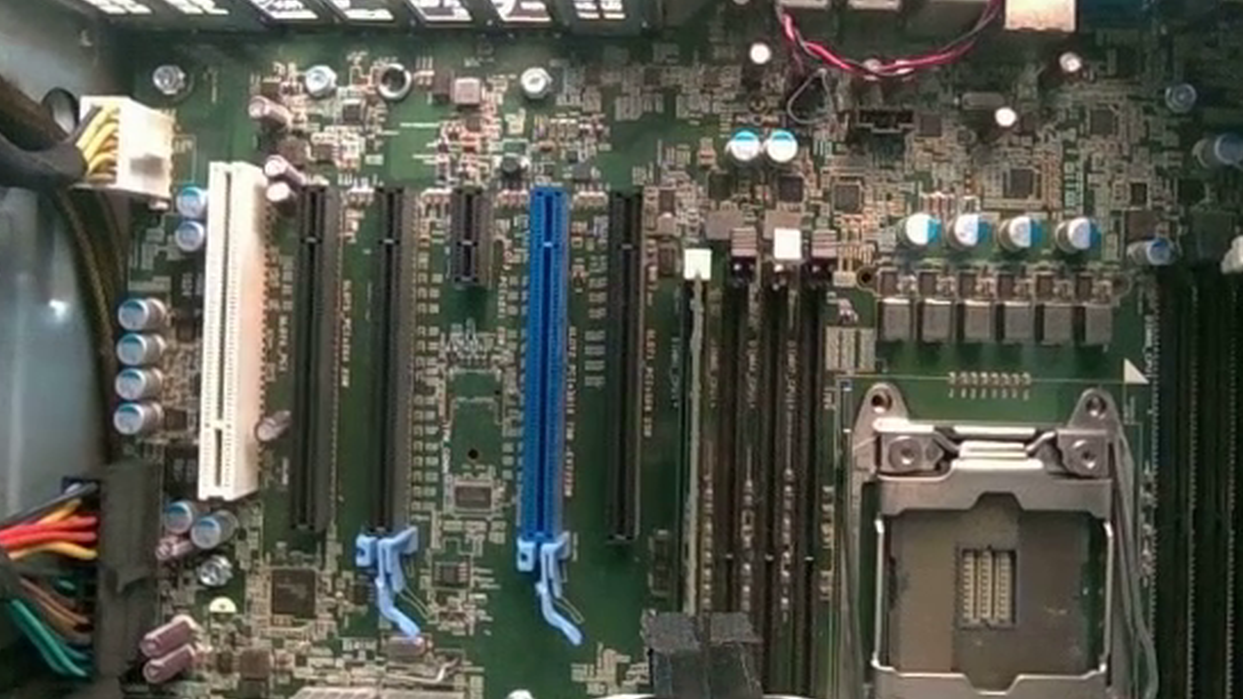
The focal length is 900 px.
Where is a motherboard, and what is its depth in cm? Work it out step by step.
Position in the image: (544, 341)
Edge pixels: (122, 431), (1158, 378)
Size in the image = √((1158 - 122)² + (431 - 378)²) = 1037 px
Real size ≈ 27.3 cm
Distance from the camera = focal length × real size / size in the image = 900 × 27.3 / 1037 = 23.7 cm
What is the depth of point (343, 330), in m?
0.242
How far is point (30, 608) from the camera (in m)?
0.203
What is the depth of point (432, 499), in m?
0.240
